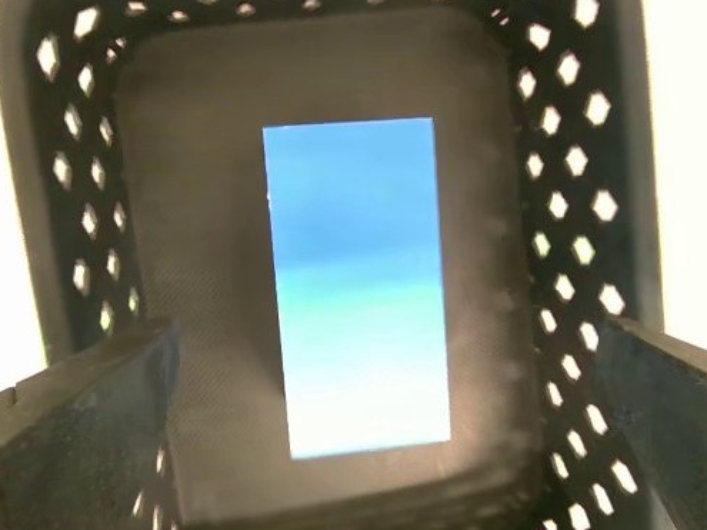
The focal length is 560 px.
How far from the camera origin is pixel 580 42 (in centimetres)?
13.9

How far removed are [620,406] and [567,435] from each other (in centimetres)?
8.2

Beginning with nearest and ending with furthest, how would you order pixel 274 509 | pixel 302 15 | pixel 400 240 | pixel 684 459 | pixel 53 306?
pixel 684 459, pixel 53 306, pixel 400 240, pixel 302 15, pixel 274 509

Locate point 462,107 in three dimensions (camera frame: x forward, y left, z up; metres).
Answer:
(0.176, -0.034, 0.050)

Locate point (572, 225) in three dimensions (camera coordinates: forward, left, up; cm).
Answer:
(15.6, -6.0, 1.1)

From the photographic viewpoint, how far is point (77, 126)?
13.2cm

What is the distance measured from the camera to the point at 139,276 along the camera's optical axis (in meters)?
0.167

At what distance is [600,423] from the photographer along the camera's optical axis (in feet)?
0.517

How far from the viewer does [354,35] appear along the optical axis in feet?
0.553

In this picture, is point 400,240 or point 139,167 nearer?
point 400,240

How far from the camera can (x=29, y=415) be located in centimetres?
6.5

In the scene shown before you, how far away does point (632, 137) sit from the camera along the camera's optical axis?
129mm

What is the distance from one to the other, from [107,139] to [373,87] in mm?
79

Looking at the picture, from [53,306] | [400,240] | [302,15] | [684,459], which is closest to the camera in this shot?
[684,459]

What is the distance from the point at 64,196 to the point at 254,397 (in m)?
0.087

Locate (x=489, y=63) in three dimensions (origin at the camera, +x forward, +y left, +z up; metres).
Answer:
(0.176, -0.043, 0.063)

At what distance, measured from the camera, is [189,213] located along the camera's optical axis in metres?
0.169

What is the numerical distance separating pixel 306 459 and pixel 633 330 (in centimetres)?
11.7

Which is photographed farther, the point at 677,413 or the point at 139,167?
the point at 139,167

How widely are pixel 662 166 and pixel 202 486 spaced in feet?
0.608

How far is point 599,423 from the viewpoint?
0.519 feet
